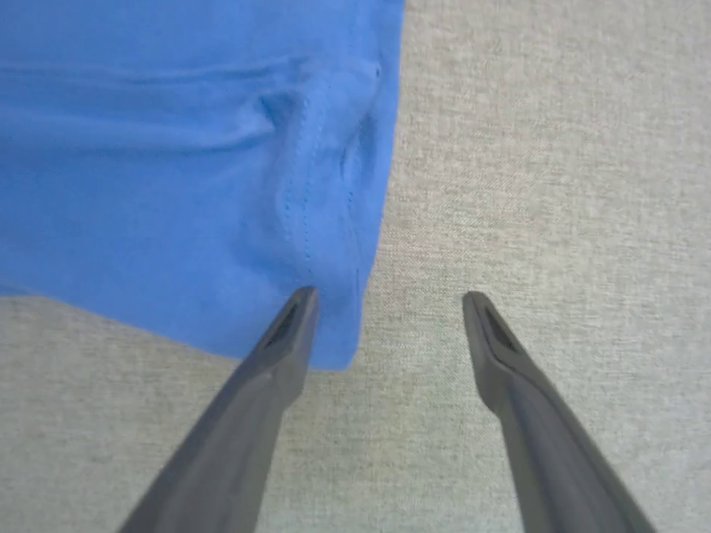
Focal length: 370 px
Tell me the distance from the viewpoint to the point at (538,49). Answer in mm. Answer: 126mm
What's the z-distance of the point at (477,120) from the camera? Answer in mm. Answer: 124mm
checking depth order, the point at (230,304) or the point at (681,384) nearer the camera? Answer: The point at (230,304)
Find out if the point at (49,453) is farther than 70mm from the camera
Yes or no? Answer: Yes
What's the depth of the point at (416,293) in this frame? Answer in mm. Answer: 123mm
